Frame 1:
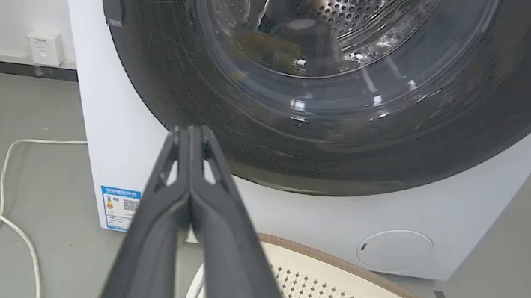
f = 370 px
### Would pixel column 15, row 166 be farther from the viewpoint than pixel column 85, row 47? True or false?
True

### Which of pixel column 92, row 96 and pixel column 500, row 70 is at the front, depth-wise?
pixel column 500, row 70

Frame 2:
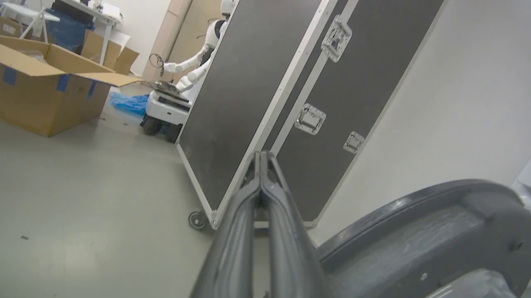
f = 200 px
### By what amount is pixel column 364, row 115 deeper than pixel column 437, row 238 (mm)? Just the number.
875

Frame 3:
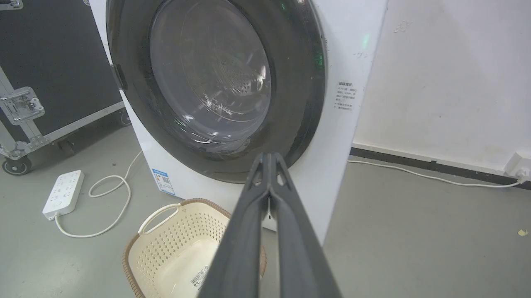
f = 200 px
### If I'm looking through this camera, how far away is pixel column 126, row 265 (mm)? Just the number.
423

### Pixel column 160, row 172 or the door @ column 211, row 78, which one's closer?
door @ column 211, row 78

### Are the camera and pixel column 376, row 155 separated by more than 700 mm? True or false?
True

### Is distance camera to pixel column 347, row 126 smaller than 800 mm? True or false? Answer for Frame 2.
False

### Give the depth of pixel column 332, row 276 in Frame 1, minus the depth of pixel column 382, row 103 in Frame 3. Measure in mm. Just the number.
-263

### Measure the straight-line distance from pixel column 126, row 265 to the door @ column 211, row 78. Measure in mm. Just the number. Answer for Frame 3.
450

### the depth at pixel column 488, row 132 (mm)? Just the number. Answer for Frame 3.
726

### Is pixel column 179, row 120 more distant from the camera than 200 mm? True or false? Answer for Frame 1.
True

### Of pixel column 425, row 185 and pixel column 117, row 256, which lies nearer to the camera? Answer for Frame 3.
pixel column 117, row 256

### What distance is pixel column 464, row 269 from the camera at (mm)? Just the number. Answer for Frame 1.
774

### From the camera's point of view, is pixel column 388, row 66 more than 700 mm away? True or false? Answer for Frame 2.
True

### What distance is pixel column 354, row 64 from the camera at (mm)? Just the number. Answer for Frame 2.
832

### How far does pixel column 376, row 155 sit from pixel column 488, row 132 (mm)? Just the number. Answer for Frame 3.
403

